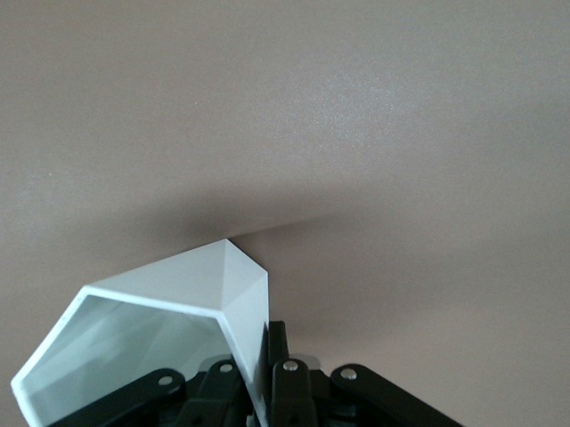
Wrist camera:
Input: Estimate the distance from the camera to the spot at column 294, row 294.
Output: Looks like 7.9 inches.
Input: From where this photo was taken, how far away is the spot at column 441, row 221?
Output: Its depth is about 7.5 inches.
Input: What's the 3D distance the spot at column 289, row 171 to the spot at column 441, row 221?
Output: I get 3.5 inches.
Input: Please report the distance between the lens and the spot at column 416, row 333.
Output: About 7.9 inches.
